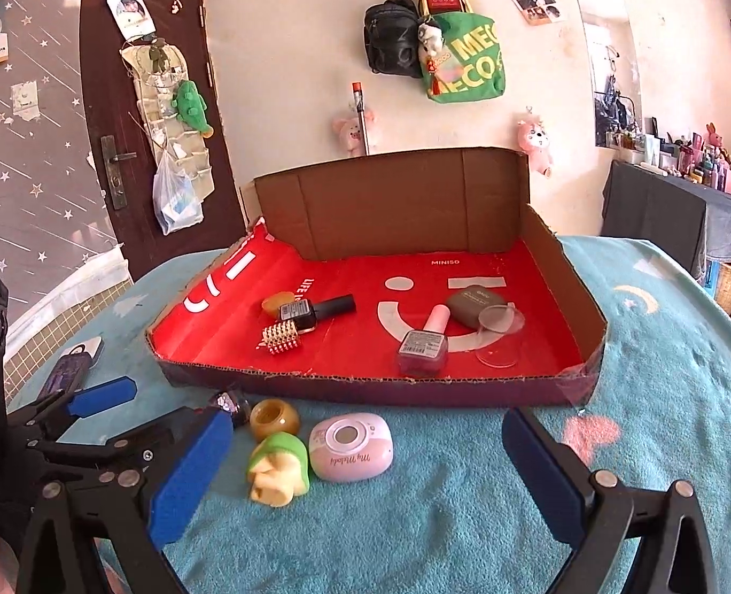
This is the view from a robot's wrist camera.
- Range to the pink compact at <351, 447> in cm?
- 17 centimeters.
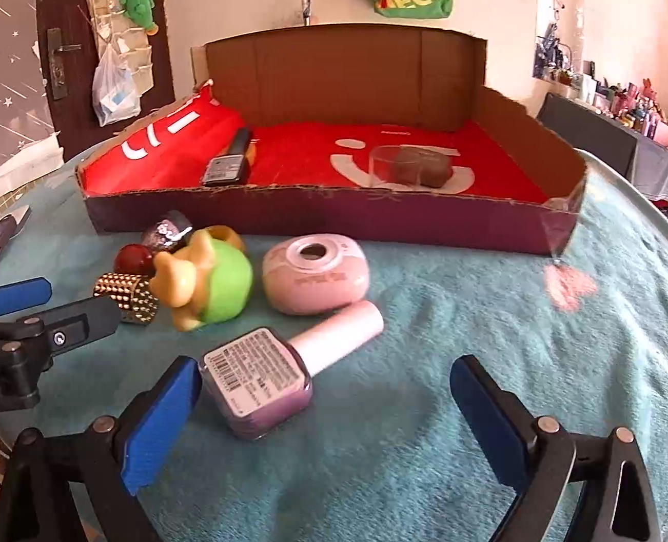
- Range to the green-yellow toy at <209, 280> in cm?
- 12 centimeters.
